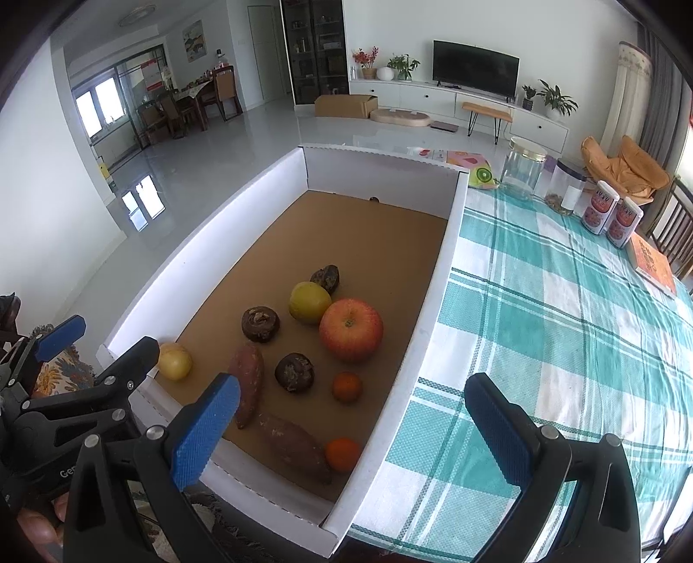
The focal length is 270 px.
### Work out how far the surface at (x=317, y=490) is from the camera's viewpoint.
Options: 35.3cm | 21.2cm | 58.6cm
21.2cm

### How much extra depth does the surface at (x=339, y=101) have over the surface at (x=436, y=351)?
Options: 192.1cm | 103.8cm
192.1cm

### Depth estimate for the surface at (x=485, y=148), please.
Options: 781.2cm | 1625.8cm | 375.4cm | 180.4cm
180.4cm

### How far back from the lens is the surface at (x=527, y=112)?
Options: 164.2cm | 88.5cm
164.2cm

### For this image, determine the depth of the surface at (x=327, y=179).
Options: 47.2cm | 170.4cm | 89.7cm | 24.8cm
47.2cm

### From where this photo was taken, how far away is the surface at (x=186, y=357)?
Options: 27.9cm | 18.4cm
27.9cm

